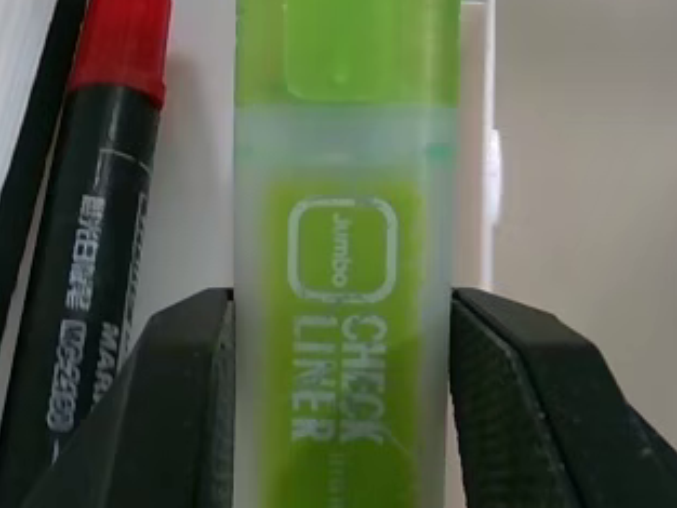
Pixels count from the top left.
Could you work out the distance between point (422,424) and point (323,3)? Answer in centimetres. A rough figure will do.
5 centimetres

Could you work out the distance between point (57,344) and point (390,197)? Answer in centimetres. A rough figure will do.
6 centimetres

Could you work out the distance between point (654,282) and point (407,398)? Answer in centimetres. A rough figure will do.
8 centimetres

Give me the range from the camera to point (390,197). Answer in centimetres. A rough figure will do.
10 centimetres

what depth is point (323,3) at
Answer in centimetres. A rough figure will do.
10 centimetres

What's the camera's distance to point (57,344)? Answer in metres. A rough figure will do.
0.13 metres

